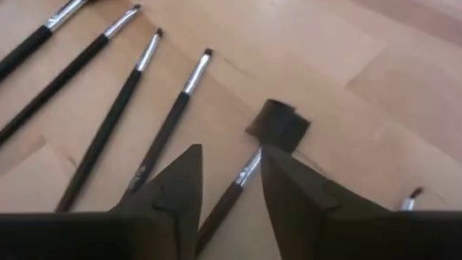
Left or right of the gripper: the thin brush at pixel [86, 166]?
My answer: left.

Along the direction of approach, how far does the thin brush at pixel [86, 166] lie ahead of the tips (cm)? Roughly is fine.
Still 2 cm.

